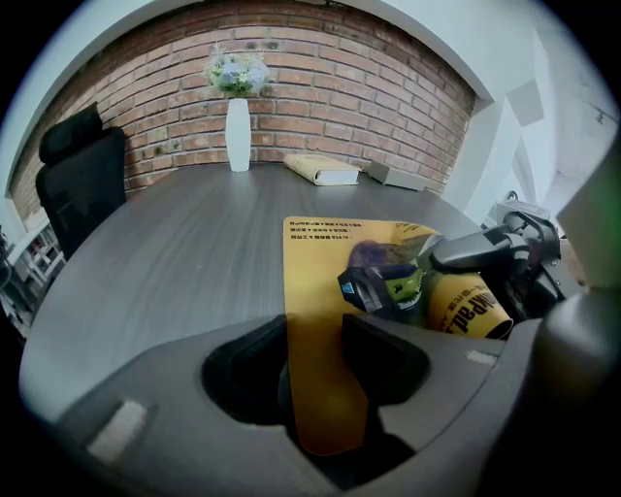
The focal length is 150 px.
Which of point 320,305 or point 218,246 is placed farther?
point 218,246

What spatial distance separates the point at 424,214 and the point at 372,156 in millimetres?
382

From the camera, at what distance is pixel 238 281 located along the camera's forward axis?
130 millimetres

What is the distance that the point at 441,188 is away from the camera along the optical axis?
73.0 centimetres

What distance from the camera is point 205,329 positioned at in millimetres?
92

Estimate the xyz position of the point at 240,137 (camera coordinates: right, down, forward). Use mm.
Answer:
(-211, -311, 341)

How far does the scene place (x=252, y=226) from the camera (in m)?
0.20

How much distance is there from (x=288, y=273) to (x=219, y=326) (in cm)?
7.9

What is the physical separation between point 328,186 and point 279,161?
0.29 metres

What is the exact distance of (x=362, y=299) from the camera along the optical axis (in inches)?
5.21

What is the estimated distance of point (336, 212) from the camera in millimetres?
262

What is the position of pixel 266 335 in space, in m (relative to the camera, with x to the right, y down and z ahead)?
(-0.024, 0.046, 0.065)

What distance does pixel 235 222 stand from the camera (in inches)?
7.89

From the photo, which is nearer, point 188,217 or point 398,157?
point 188,217

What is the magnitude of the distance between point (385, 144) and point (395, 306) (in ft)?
2.27

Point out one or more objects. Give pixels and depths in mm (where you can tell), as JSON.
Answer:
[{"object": "black office chair", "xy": [83, 184]}, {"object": "roll there", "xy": [467, 301]}, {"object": "closed book", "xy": [325, 169], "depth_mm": 352}]

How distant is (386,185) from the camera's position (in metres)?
0.50
